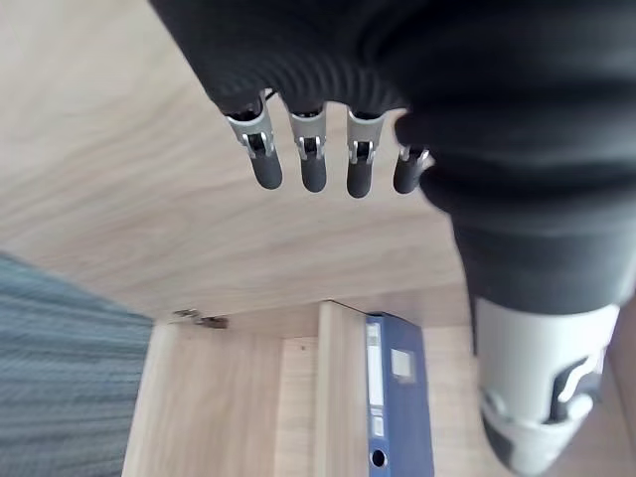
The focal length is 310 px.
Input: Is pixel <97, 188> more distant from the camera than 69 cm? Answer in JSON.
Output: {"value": false}
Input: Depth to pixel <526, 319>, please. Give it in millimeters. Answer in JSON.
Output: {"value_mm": 67}
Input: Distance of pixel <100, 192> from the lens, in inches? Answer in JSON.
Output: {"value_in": 12.3}
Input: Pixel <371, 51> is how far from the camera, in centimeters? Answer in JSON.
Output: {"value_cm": 6.1}
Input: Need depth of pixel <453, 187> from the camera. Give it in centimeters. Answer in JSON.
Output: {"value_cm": 6.4}
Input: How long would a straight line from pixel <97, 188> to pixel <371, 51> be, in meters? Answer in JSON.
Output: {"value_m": 0.341}
